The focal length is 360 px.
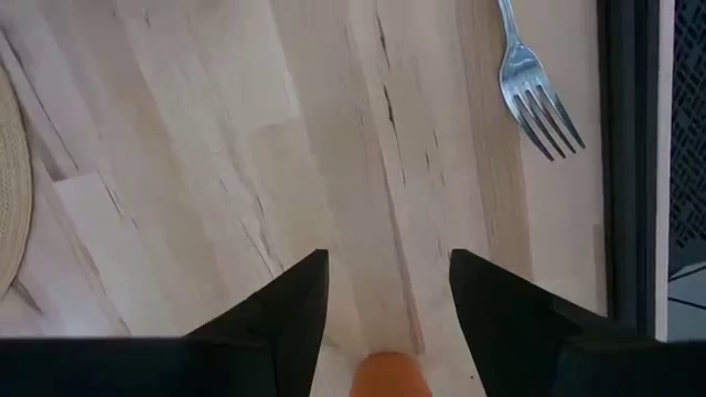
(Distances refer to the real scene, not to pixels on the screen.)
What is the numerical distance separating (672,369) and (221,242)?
249mm

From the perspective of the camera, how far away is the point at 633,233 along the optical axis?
235 mm

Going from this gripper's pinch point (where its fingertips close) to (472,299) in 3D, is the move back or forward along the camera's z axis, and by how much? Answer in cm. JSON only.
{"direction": "back", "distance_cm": 2.1}

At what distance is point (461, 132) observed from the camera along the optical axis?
22.8 cm

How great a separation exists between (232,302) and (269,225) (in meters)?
0.07

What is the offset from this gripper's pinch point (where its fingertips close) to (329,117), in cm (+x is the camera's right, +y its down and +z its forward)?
(-2.7, -7.2, 11.6)

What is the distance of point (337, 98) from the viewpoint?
0.728 feet

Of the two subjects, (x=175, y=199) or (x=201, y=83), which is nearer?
(x=201, y=83)

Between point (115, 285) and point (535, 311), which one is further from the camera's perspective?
point (115, 285)

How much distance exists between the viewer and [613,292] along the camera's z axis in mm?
261

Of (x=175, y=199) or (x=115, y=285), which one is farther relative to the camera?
(x=115, y=285)

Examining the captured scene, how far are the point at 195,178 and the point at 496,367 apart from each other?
0.22 m

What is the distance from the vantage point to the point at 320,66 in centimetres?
21.6

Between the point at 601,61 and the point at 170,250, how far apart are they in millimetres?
308

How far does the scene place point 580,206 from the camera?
0.24 meters

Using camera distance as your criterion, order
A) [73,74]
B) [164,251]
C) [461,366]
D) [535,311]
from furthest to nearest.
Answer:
[461,366]
[164,251]
[73,74]
[535,311]

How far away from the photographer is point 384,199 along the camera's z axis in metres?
0.24

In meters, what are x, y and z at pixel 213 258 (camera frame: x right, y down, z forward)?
(-0.102, 0.041, 0.255)

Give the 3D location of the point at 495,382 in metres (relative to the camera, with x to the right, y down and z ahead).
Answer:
(0.031, 0.040, 0.079)

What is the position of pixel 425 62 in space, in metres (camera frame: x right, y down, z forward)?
(0.042, -0.084, 0.215)

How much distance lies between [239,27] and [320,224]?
132 mm

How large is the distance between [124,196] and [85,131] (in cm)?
4.7

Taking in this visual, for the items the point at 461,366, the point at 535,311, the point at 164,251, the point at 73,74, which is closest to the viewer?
the point at 535,311

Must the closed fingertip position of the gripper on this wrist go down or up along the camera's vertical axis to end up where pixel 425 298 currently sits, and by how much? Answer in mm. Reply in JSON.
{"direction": "down", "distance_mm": 53}

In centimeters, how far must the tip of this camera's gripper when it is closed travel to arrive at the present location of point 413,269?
15.5

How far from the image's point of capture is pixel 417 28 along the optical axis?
0.21m

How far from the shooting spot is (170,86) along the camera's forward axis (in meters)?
0.22
